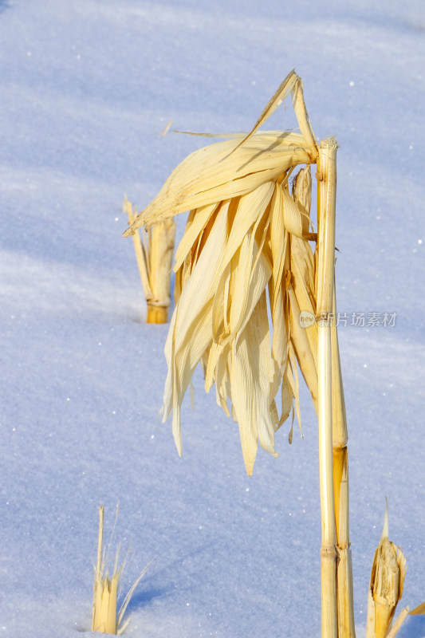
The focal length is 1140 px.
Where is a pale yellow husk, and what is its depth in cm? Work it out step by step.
Position in the image: (242, 276)
Edge pixels: (249, 474), (290, 75)
Apparent span = √((290 - 249)² + (474 - 75)²) = 401 px
Actual span ≈ 31.0 cm
Distance from the camera = focal length · actual span / apparent span = 1140 · 31.0 / 401 = 88.1 cm
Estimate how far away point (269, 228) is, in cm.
88.1
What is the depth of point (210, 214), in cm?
86.8
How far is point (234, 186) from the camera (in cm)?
84.6
